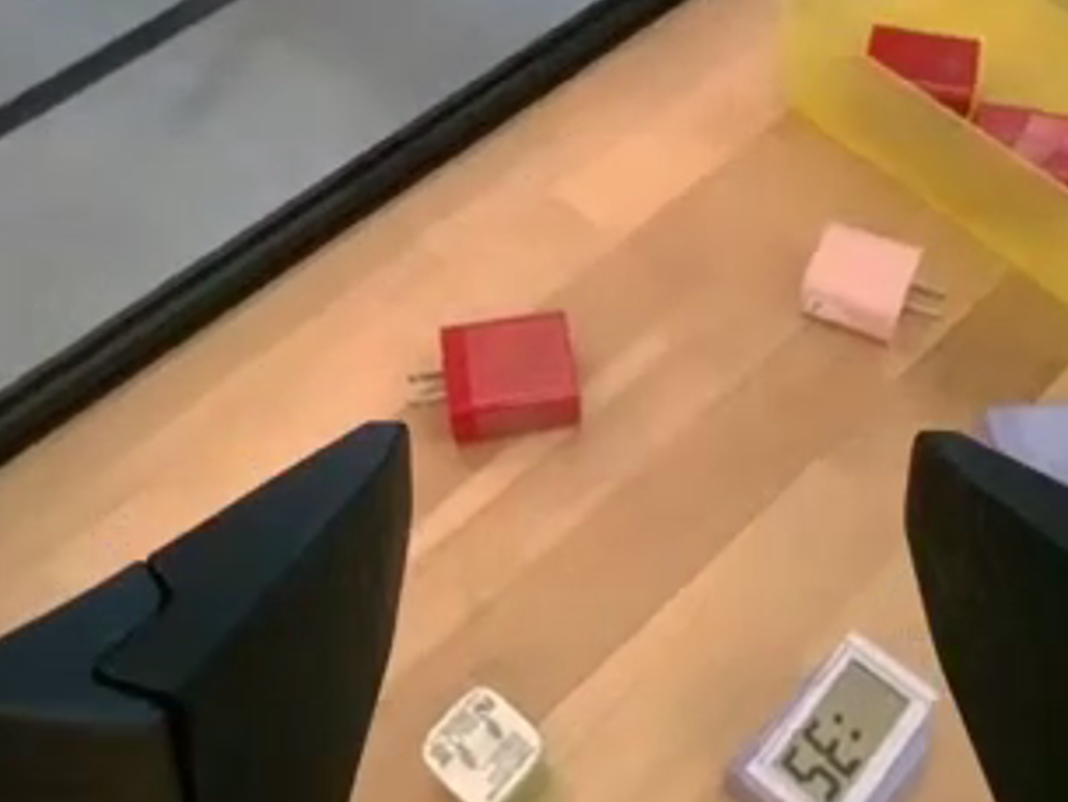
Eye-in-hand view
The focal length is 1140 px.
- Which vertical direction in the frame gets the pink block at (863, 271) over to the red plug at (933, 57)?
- up
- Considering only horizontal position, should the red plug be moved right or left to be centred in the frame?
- left
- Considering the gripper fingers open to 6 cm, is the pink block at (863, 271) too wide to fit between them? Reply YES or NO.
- NO
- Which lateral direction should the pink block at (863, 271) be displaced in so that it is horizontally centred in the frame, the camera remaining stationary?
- left
